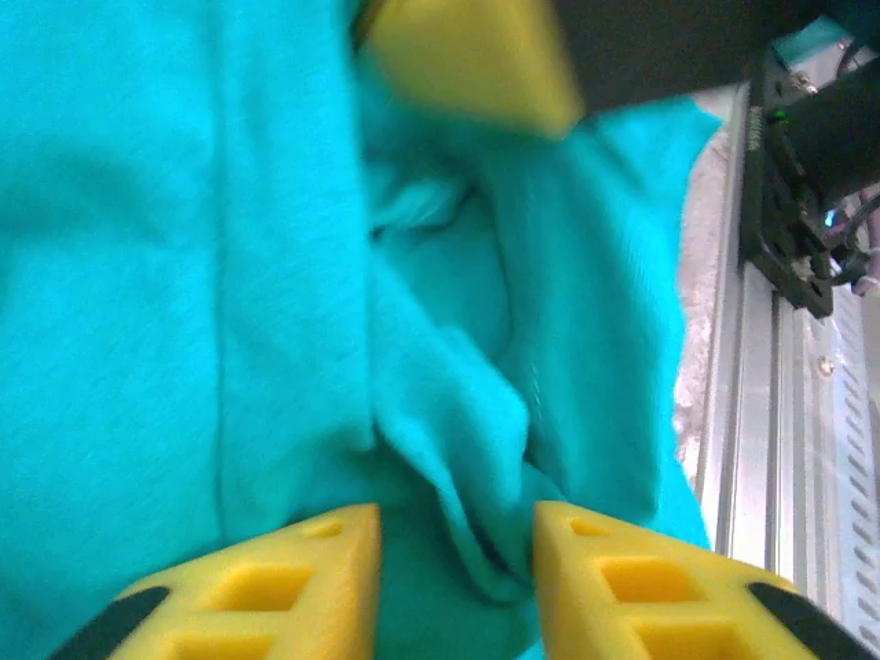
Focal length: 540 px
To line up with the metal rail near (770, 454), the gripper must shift right.
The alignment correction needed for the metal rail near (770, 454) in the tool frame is 13.0 centimeters right and 6.9 centimeters down.
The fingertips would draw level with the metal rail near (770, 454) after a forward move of 10.9 centimeters.
